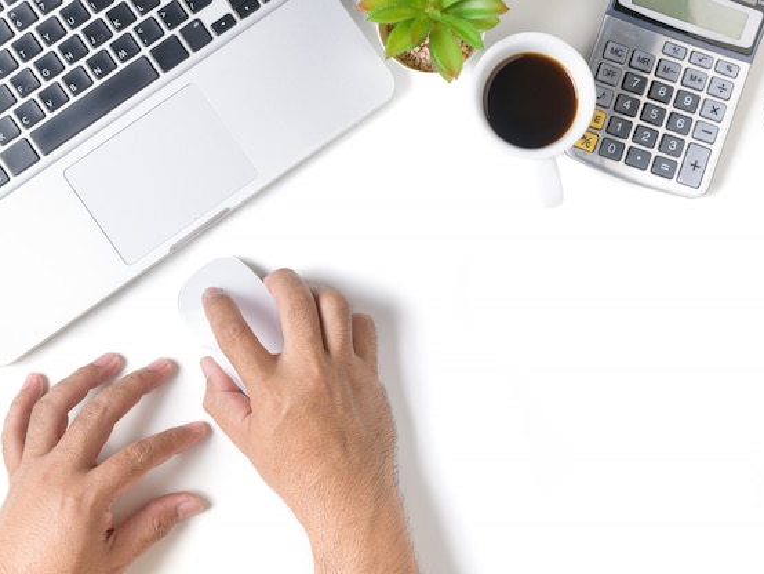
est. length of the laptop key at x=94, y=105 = 9.2 centimeters
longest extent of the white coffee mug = 11.3 centimeters
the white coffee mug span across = 7.8 centimeters
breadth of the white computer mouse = 5.9 centimeters
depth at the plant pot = 64.0 centimeters
